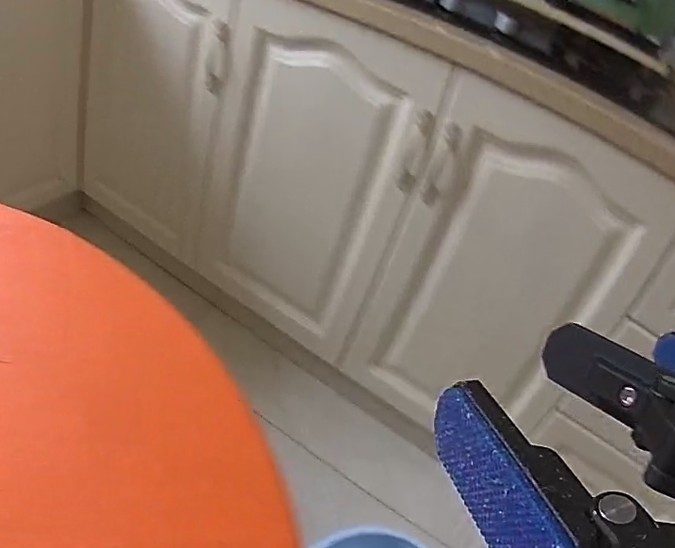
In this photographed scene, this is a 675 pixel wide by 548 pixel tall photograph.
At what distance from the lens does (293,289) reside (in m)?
1.24

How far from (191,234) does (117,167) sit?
0.24 meters

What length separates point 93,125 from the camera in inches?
50.08

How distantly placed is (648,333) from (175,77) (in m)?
1.00

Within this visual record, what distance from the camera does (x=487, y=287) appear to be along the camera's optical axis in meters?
1.03

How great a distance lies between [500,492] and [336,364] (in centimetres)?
120.8

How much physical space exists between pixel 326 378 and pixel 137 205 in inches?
23.09

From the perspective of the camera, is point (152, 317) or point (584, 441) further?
point (584, 441)

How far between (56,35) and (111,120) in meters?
0.25

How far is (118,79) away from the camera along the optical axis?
117.5cm

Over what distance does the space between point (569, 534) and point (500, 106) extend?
0.87 metres

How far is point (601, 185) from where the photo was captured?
0.85m

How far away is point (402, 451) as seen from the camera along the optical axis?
1163 millimetres

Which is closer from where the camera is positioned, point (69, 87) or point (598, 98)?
point (598, 98)

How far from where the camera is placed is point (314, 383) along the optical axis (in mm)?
1226

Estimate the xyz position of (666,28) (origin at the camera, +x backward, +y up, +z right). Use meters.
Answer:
(-0.816, 0.362, 0.562)

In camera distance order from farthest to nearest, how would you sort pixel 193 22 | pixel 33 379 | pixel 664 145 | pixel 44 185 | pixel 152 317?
pixel 44 185, pixel 193 22, pixel 664 145, pixel 152 317, pixel 33 379

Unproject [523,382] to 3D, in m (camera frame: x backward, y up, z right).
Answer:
(-1.089, -0.207, 0.357)

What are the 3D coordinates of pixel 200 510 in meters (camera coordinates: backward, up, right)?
(-0.289, -0.124, -0.065)

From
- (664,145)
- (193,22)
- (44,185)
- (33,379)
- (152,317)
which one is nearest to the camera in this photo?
(33,379)

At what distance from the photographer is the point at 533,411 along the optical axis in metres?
1.11

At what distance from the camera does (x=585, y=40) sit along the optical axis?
91.0 cm

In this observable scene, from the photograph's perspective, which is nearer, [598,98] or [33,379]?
[33,379]
